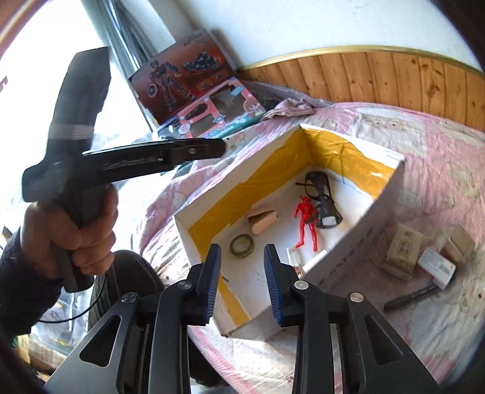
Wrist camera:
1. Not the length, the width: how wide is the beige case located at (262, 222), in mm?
Approximately 51 mm.
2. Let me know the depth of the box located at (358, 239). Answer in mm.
Approximately 175 mm.
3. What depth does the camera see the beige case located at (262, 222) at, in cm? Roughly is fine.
Approximately 35 cm.
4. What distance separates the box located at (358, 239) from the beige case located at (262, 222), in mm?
Approximately 194 mm.
